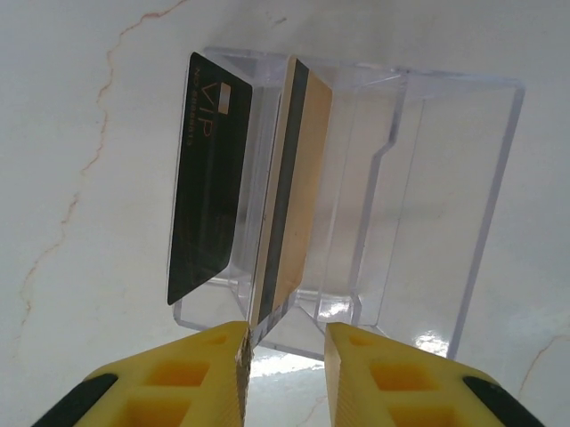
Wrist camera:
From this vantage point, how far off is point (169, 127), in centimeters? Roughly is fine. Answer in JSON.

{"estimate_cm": 17}

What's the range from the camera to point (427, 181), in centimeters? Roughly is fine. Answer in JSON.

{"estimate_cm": 17}

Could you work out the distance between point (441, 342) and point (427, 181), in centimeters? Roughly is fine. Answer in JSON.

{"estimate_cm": 9}

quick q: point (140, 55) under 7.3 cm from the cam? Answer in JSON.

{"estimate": false}

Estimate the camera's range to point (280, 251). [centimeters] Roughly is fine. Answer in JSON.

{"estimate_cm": 13}

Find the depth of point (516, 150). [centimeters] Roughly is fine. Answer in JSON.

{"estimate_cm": 17}

